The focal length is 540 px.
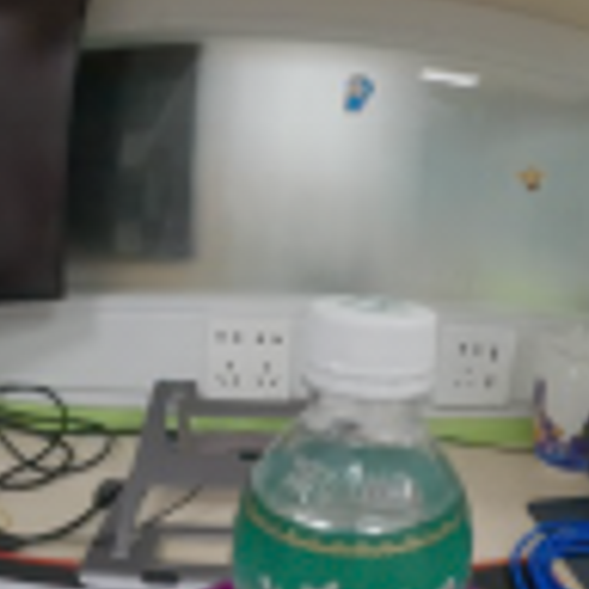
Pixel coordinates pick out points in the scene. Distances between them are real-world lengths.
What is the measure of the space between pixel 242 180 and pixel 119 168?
4.95 inches

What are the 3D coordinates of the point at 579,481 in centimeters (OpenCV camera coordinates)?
(27.7, 17.6, 44.7)

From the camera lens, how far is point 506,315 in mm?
533

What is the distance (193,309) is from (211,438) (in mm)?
127

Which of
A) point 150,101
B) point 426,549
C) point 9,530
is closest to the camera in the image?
point 426,549

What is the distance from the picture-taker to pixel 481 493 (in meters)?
0.435

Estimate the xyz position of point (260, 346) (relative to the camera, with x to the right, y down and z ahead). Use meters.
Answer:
(-0.033, 0.049, 0.515)

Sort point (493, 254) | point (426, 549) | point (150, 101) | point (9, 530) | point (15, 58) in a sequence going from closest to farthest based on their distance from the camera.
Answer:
point (426, 549)
point (9, 530)
point (15, 58)
point (150, 101)
point (493, 254)

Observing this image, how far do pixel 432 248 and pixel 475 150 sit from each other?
0.113 meters

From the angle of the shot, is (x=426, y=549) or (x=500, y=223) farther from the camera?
(x=500, y=223)

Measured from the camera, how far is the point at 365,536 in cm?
9.4

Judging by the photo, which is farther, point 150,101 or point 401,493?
point 150,101

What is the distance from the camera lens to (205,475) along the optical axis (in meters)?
0.386

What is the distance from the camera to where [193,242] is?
529 mm

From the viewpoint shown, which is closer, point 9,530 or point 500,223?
point 9,530

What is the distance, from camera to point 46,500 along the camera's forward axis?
1.312 ft

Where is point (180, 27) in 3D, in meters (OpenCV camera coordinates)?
(-0.116, -0.270, 0.482)

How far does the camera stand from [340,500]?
0.099m

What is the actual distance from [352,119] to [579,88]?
0.852 ft

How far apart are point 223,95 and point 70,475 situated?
1.274 feet

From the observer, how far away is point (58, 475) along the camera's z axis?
43.2 centimetres

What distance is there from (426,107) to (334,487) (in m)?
0.484

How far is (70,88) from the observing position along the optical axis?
0.429 metres
